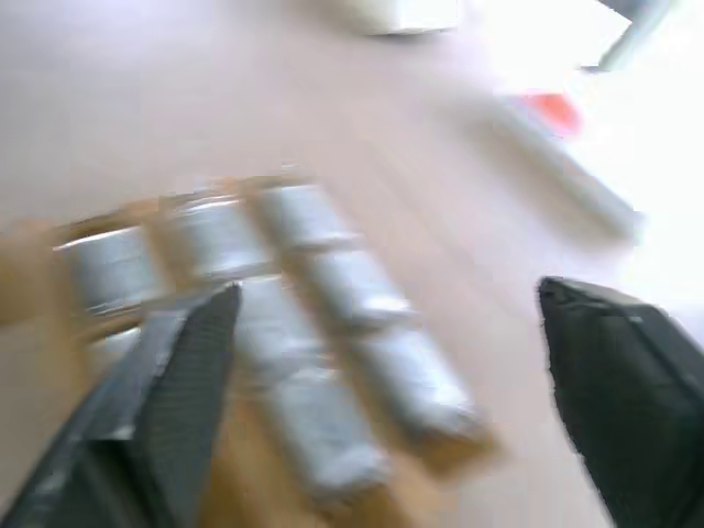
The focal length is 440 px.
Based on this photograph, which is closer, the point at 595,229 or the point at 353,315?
the point at 353,315

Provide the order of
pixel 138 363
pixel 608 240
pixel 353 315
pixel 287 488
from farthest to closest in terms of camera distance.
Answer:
pixel 608 240, pixel 353 315, pixel 287 488, pixel 138 363

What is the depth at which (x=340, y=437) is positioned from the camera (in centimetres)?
15.6

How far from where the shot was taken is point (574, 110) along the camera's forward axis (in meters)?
0.386

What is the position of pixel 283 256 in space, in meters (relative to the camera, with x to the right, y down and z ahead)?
(-0.030, -0.002, 0.201)

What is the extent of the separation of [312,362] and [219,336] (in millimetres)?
85

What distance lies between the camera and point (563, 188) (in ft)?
1.227

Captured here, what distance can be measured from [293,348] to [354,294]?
0.138 feet

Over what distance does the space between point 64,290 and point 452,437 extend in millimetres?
165

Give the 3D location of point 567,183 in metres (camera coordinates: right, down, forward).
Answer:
(0.187, -0.066, 0.374)

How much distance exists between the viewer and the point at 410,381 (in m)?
0.180

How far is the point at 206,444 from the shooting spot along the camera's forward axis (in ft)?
0.252

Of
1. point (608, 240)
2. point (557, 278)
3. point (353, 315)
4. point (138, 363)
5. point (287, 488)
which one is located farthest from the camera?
point (608, 240)

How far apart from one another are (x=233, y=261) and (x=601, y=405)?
5.97 inches

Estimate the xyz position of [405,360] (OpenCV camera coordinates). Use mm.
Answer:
(24, 42, 184)

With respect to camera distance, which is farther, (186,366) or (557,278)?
(557,278)

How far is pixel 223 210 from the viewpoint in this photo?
206 millimetres

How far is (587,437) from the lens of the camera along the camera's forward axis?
8.0 cm

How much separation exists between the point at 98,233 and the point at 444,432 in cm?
16.6

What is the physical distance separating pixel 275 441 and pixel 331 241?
3.75 inches

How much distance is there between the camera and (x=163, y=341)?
2.65 inches

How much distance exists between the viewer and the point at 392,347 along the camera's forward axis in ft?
0.614

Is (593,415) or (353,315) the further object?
(353,315)
